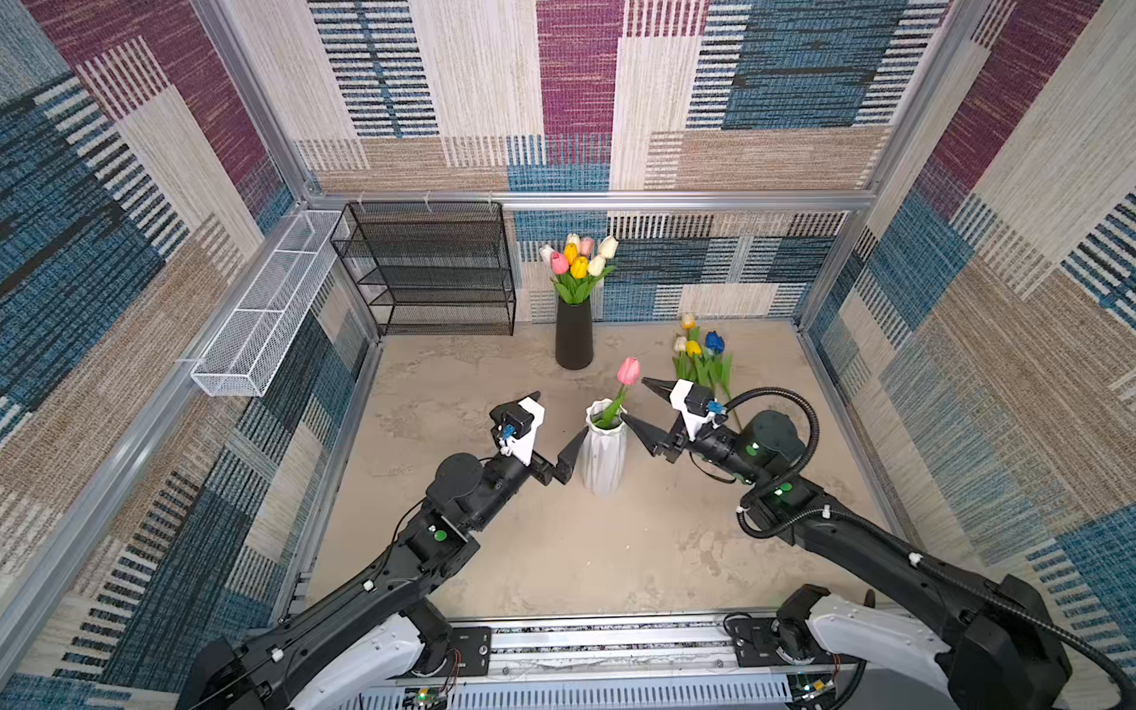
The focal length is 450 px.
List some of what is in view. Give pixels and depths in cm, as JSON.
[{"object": "cream white tulip", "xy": [609, 245], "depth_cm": 93.1}, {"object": "black cylindrical vase", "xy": [574, 341], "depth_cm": 112.4}, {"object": "blue tulip", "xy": [714, 341], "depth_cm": 113.6}, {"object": "black wire shelf rack", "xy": [423, 268], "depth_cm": 113.1}, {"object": "white wire mesh basket", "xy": [306, 254], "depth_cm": 89.1}]
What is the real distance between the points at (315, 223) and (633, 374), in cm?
74.6
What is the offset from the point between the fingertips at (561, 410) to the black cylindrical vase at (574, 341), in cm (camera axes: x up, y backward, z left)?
13.1, -43.6, -1.9
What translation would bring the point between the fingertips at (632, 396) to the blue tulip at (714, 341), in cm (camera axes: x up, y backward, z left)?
11.1, -45.2, -26.6
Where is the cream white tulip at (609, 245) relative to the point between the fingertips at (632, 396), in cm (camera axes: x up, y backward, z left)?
29.9, -24.8, 1.7
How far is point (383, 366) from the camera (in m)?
1.159
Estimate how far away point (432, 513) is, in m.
0.591
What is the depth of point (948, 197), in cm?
79.7
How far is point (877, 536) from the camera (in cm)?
50.6
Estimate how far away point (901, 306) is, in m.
0.915
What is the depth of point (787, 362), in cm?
115.5
